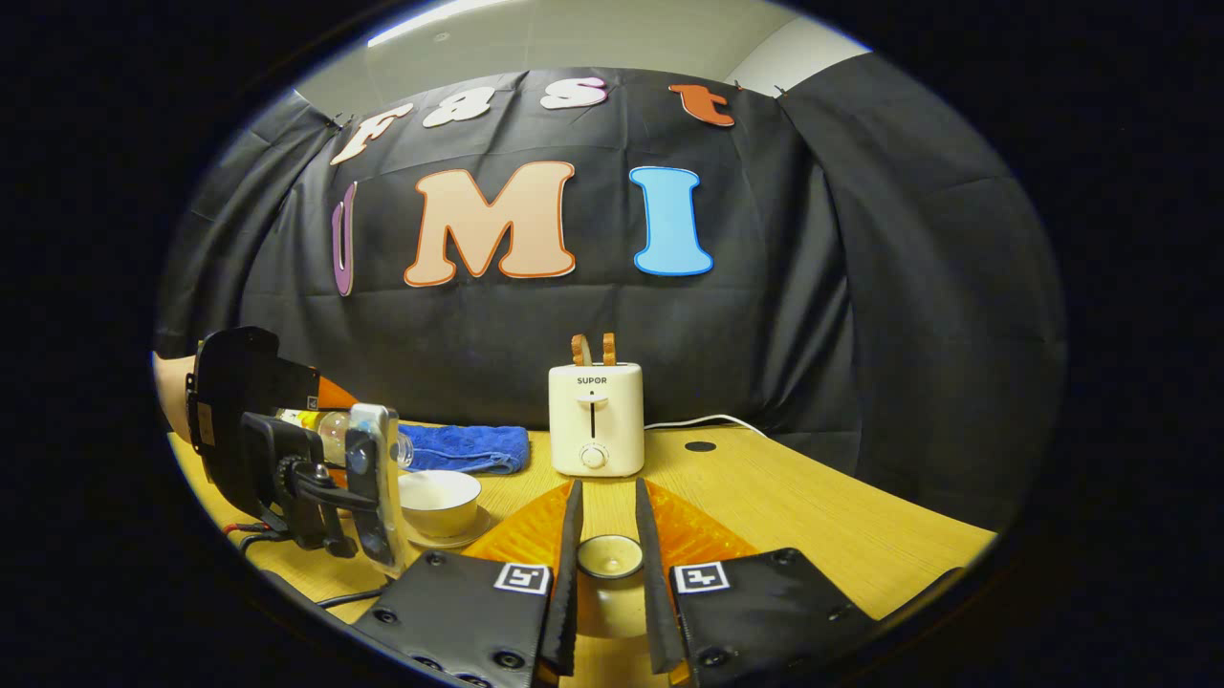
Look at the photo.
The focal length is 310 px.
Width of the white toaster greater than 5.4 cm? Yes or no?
yes
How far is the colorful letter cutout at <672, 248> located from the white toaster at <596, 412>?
about 43.5 cm
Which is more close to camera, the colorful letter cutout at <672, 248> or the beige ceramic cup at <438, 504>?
the beige ceramic cup
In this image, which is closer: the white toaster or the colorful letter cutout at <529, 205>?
the white toaster
